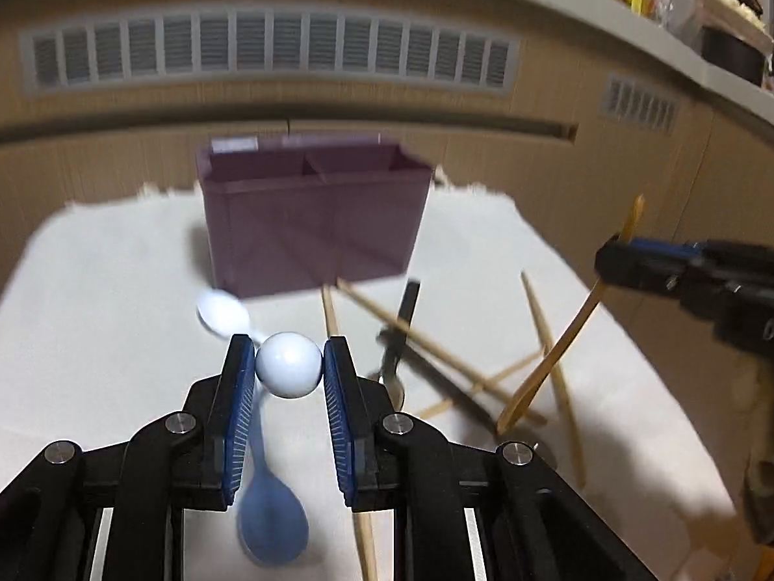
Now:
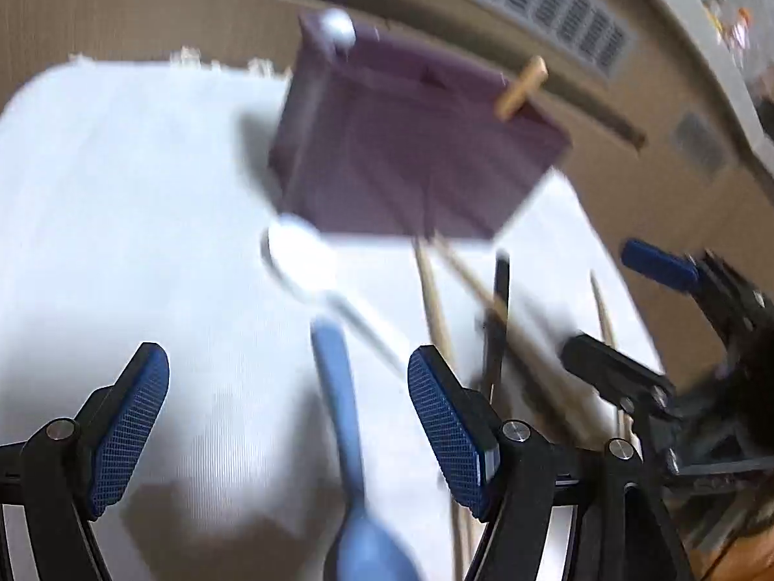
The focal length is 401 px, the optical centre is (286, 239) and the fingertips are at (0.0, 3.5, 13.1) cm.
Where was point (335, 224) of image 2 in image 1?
[252, 290]
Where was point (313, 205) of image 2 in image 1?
[231, 281]
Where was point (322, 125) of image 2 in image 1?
[212, 226]
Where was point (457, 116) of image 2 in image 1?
[323, 189]
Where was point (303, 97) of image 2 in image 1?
[205, 209]
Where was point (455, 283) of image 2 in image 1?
[362, 312]
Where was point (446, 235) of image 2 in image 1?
[349, 279]
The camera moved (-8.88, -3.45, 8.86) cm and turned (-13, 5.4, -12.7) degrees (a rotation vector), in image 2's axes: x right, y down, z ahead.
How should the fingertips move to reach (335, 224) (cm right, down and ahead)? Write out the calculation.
In image 1: (252, 290)
Lens distortion: small
With the camera's turn undone = (252, 290) rotated by (13, -5.4, 12.7) degrees = (213, 186)
Shift in x = 213 - 335 = -122 px
Pixels from centre = 213 - 286 = -73 px
Depth = (focal length × move right - pixels from centre × move ahead) / shift = (401 × (-8.88) - (-73) × 8.86) / (-122) = (-3560.88 - (-646.78)) / (-122) = -2914.1 / (-122) = 23.9 cm
Right of the camera = (x - centre x) × depth / focal length = (335 - 286) × 23.9 / 401 = 2.9 cm
Down from the camera = (y - centre y) × depth / focal length = (224 - 239) × 23.9 / 401 = -0.9 cm
From the fingertips = (right, down, depth) - fingertips = (2.9, -0.9, 23.9) - (0.0, 3.5, 13.1) = (2.9, -4.4, 10.8) cm
Would the fingertips close on that exact spot? no
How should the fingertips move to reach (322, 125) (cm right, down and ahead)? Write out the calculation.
In image 1: (212, 226)
Lens distortion: small
With the camera's turn undone = (212, 226) rotated by (13, -5.4, 12.7) degrees = (184, 110)
Shift in x = 184 - 322 = -138 px
Pixels from centre = 184 - 286 = -102 px
Depth = (focal length × move right - pixels from centre × move ahead) / shift = (401 × (-8.88) - (-102) × 8.86) / (-138) = (-3560.88 - (-903.72)) / (-138) = -2657.16 / (-138) = 19.3 cm
Right of the camera ≈ 1.8 cm
Down from the camera ≈ -5.7 cm
From the fingertips = (right, down, depth) - fingertips = (1.8, -5.7, 19.3) - (0.0, 3.5, 13.1) = (1.8, -9.2, 6.2) cm
Would the fingertips close on that exact spot? no
